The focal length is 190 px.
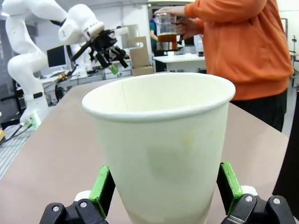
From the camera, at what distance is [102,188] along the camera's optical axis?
10.4 cm

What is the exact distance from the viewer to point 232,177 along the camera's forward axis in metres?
0.107

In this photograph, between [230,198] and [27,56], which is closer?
[230,198]

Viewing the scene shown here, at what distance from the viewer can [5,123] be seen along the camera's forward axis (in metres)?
1.865

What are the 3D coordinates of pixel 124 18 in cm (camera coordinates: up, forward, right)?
(300.6, 551.0, -82.2)

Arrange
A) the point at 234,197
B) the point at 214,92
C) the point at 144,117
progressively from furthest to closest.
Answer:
the point at 214,92
the point at 234,197
the point at 144,117

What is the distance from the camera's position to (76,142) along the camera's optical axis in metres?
0.408

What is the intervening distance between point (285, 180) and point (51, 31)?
653.0cm

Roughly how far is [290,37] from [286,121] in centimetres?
434.8

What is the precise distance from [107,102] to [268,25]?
0.568 m

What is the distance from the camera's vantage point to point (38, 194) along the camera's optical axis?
9.84 inches

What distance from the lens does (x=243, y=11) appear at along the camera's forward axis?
1.454ft

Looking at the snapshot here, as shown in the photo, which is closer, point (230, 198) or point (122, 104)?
point (230, 198)

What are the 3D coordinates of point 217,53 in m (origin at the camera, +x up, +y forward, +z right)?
(0.197, 0.586, 0.228)

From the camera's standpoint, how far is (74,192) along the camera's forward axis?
256 mm

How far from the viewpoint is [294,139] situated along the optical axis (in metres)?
0.162

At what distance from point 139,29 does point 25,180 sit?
611.5 centimetres

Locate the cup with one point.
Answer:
[160, 147]
